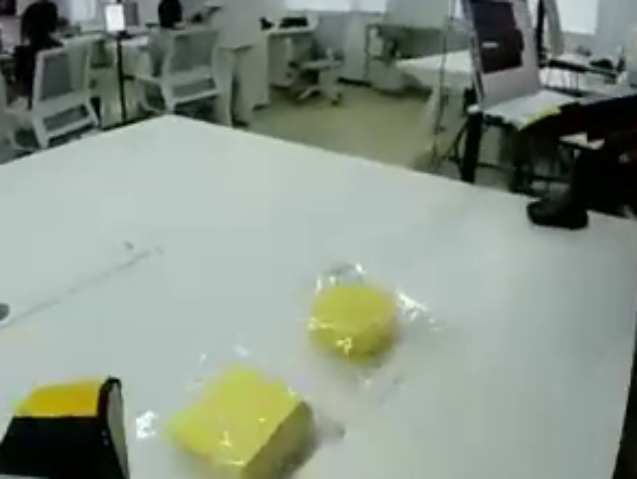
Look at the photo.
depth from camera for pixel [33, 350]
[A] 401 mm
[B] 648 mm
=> A
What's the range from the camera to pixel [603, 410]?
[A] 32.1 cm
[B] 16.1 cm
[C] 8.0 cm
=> A
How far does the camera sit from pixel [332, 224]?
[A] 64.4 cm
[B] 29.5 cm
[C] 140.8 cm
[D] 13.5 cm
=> A
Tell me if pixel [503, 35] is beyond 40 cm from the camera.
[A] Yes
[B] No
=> A
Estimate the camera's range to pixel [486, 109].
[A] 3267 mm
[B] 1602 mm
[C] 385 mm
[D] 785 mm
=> D
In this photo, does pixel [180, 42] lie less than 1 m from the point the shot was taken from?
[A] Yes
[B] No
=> B
